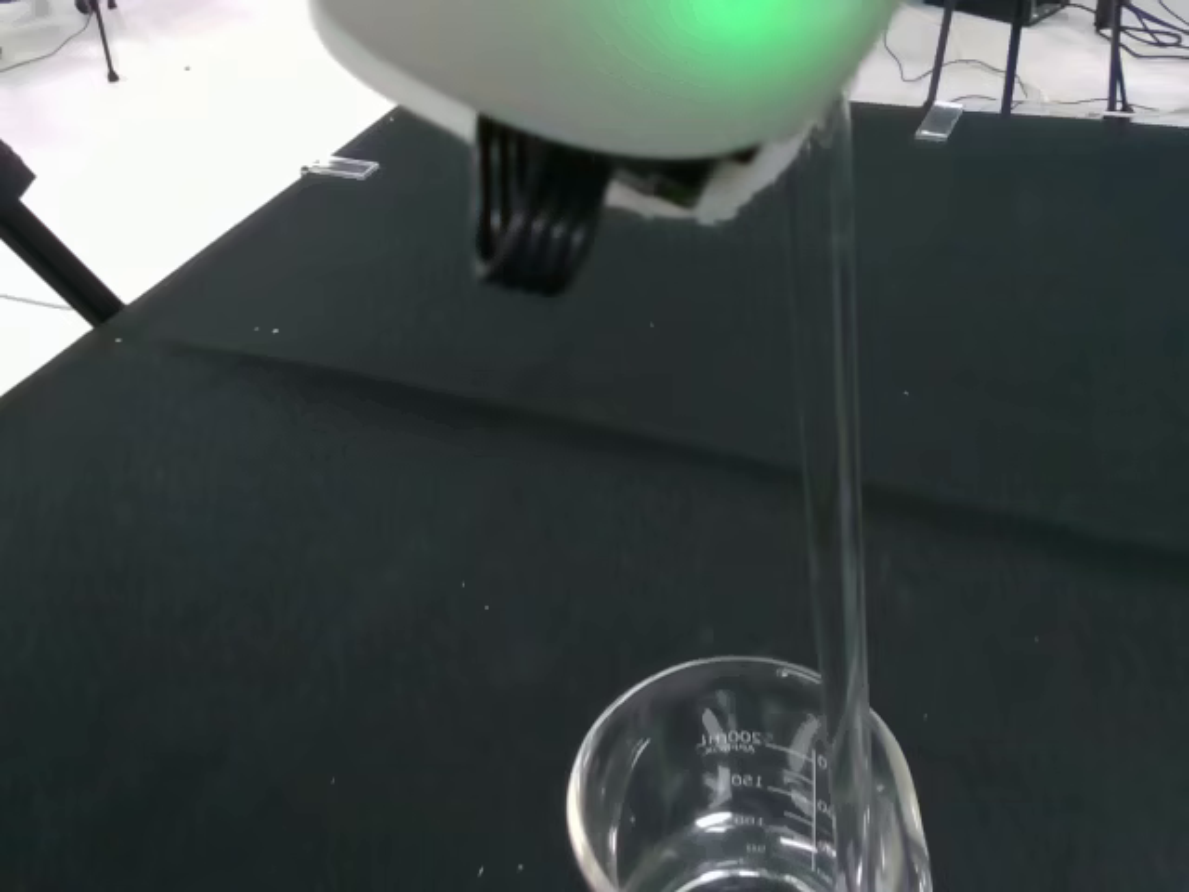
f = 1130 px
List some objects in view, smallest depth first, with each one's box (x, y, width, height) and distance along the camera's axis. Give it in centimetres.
clear glass beaker: [567, 658, 364, 234]; 26.7 cm
black tripod: [0, 141, 123, 184]; 56.8 cm

